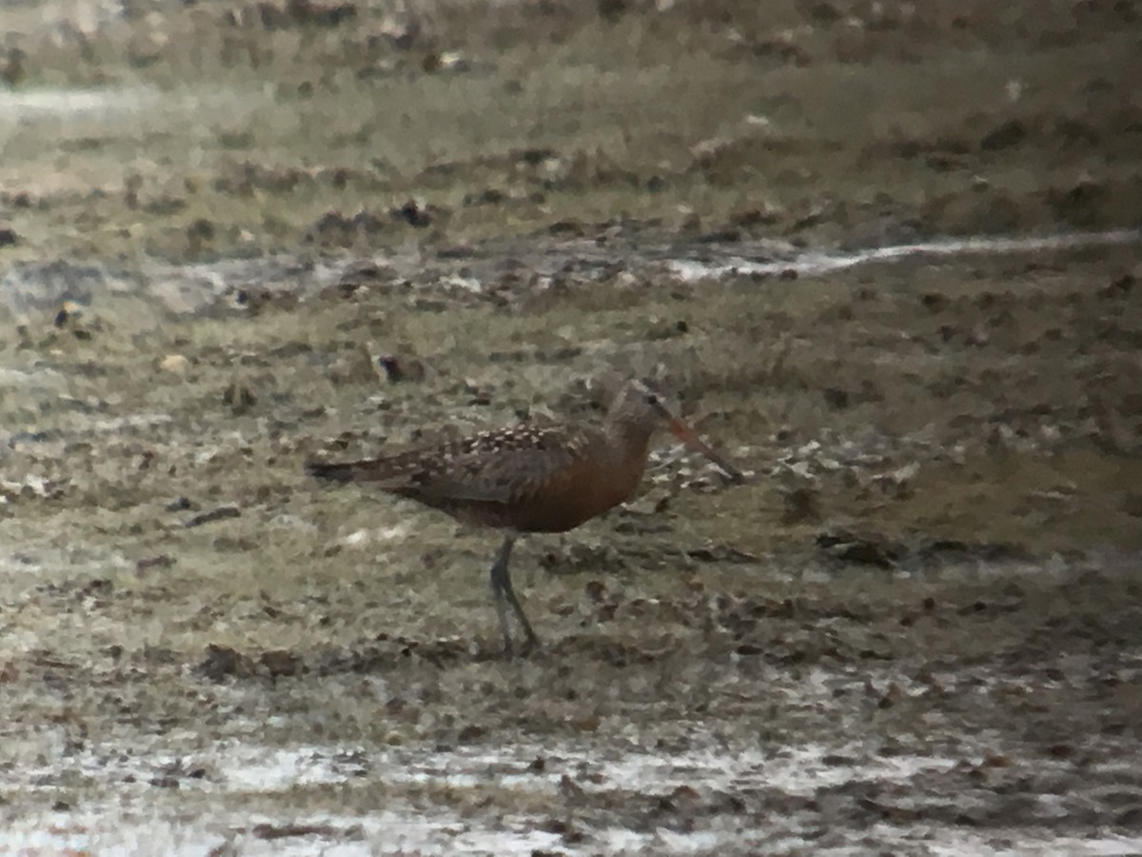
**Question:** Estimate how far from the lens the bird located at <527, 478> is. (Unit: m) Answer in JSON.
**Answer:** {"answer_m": 1.40}

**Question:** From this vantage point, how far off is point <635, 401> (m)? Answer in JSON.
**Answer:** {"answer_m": 1.42}

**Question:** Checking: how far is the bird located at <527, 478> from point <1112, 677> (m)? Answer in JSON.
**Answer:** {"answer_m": 0.49}

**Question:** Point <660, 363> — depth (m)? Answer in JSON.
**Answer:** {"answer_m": 1.43}

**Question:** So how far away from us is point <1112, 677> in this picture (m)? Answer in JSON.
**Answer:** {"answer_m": 1.41}

